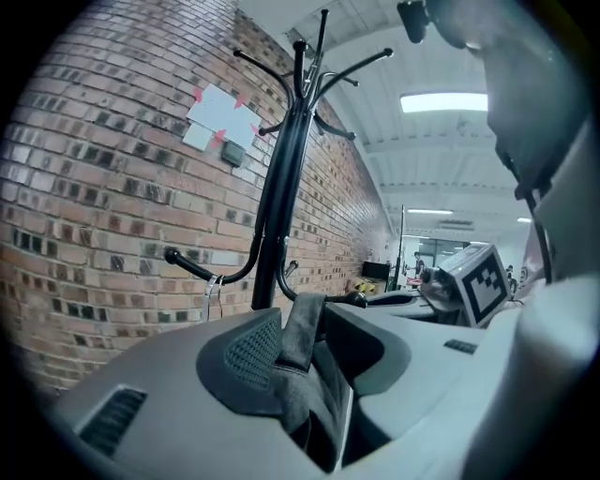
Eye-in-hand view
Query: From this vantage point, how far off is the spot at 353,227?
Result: 1.65 m.
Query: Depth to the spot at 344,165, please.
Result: 1.32 m.
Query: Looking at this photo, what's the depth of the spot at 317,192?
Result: 0.99 m.
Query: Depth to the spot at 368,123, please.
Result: 1.58 m.
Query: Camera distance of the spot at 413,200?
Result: 2.84 m.
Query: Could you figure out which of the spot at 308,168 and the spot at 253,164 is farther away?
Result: The spot at 308,168.
